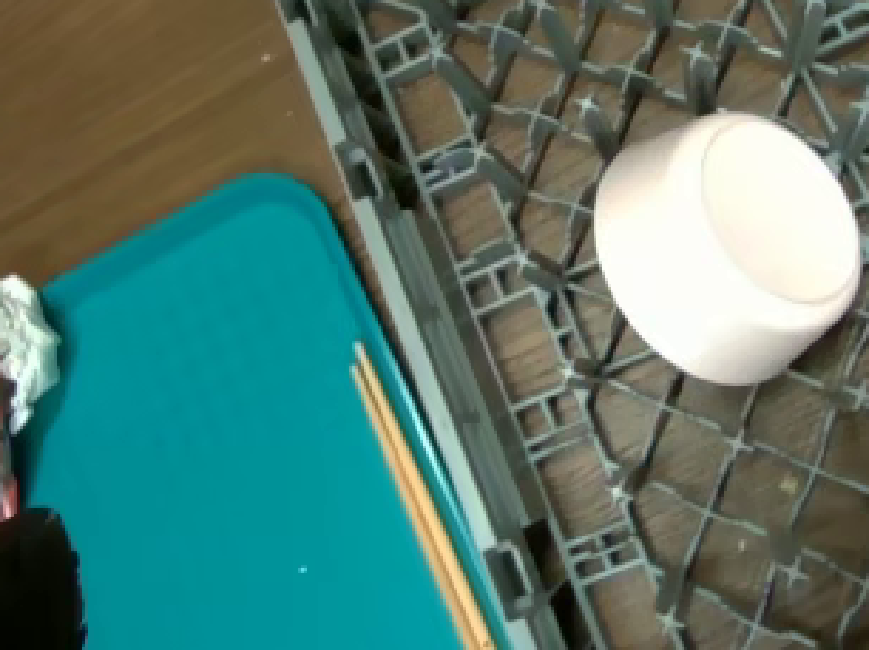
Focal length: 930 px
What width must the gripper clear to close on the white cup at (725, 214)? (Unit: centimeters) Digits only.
10.9
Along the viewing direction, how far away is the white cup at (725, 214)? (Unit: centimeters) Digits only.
35.9
